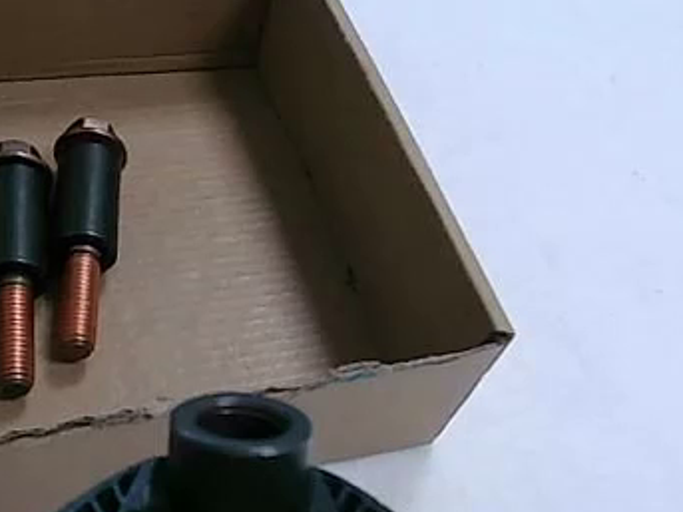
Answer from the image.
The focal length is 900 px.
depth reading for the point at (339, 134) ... 26.4 cm
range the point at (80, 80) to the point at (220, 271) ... 8.5 cm
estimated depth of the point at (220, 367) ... 23.4 cm
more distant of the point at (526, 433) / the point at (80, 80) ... The point at (80, 80)
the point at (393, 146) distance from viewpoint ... 23.8 cm
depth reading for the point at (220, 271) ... 25.5 cm
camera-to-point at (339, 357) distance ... 24.5 cm
